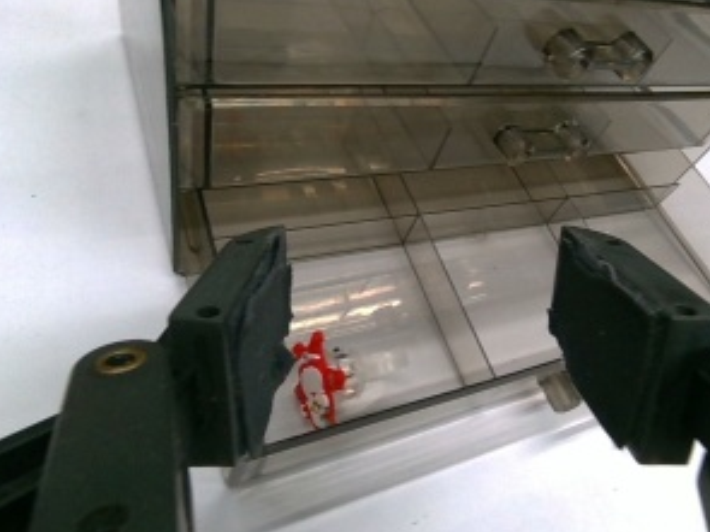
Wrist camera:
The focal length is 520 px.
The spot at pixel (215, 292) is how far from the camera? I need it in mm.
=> Approximately 80 mm.
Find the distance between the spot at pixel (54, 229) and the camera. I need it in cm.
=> Approximately 17.0 cm.
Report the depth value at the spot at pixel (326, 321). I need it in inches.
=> Approximately 6.8 in.
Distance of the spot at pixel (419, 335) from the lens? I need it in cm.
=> Approximately 17.8 cm.
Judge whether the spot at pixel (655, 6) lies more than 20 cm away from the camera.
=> No.
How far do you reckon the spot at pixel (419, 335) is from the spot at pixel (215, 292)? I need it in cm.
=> Approximately 10.9 cm.
